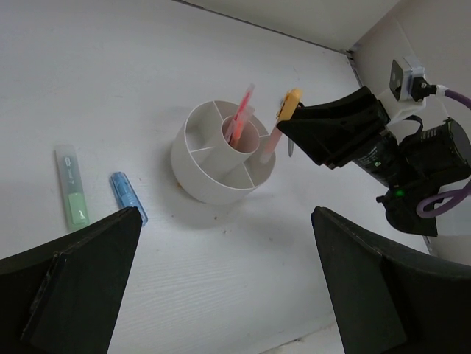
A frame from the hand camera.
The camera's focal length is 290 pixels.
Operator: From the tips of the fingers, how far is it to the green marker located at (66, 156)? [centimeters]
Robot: Approx. 32.3 cm.
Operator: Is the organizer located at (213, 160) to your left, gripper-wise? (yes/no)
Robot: Yes.
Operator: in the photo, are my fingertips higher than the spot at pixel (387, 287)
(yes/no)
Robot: Yes.
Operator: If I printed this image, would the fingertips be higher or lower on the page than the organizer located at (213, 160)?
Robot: Lower.
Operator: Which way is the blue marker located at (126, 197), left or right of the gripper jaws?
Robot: Left.
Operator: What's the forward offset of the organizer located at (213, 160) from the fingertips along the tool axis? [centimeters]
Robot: Approx. 20.3 cm.
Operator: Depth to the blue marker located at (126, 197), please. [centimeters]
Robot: Approx. 39.5 cm.
